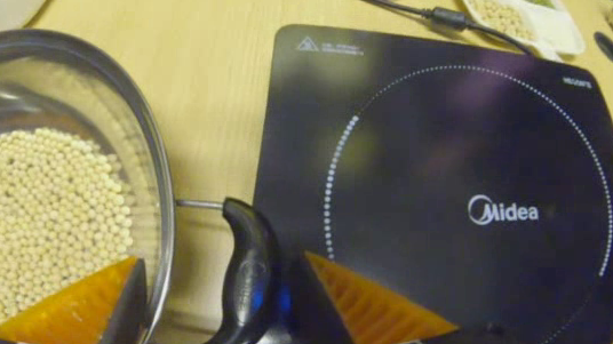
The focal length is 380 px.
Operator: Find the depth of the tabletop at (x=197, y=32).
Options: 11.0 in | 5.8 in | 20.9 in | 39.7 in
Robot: 11.0 in
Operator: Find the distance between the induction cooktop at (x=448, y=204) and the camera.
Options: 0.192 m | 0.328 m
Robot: 0.192 m
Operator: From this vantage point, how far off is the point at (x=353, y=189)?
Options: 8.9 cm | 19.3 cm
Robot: 19.3 cm
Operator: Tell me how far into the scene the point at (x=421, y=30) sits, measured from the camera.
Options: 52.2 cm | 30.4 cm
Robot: 30.4 cm
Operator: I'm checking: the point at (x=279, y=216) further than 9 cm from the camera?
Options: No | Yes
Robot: Yes
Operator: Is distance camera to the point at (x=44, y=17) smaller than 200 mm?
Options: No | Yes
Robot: No
